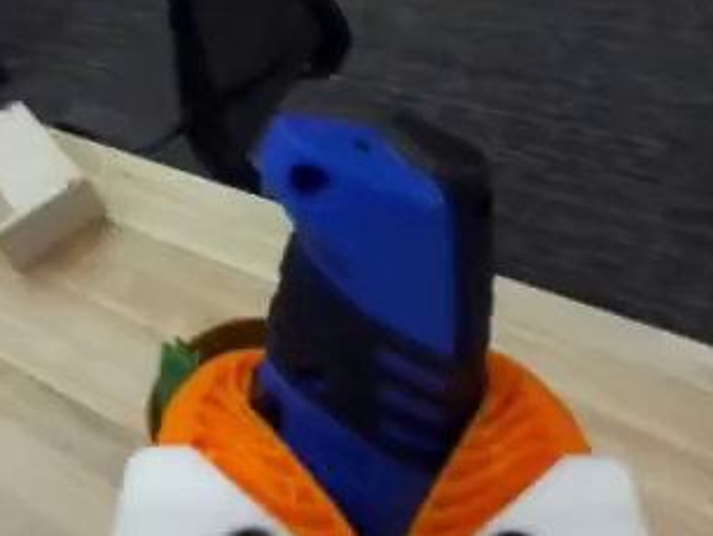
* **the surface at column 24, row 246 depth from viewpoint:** 2.9 ft
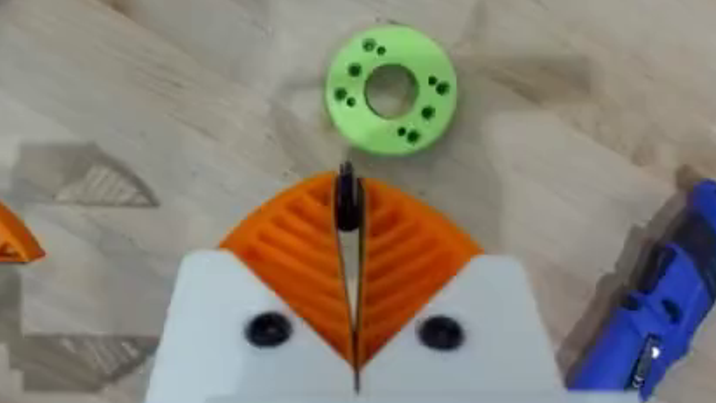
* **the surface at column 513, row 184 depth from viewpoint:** 1.5 ft
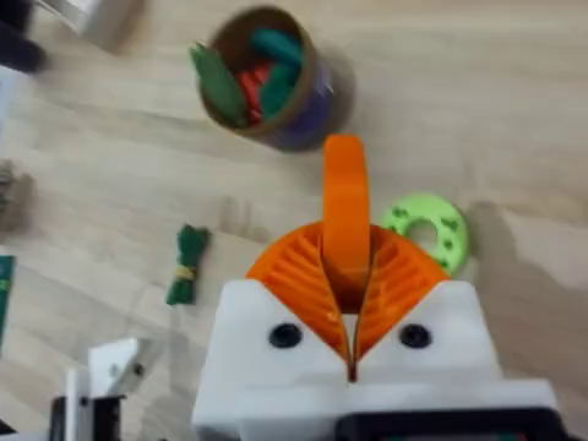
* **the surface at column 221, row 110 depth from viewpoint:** 1.6 ft
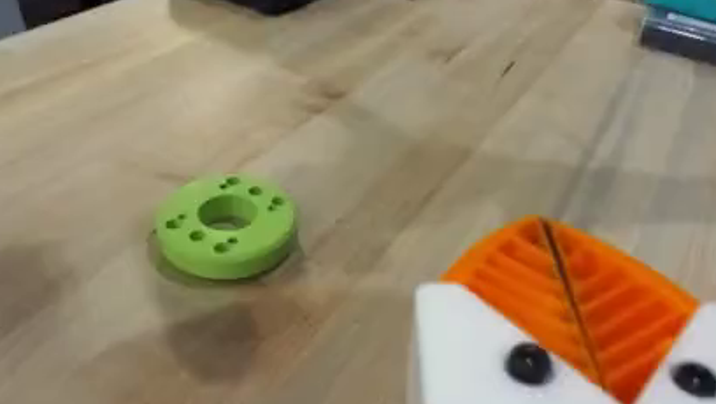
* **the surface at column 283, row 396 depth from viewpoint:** 1.1 ft
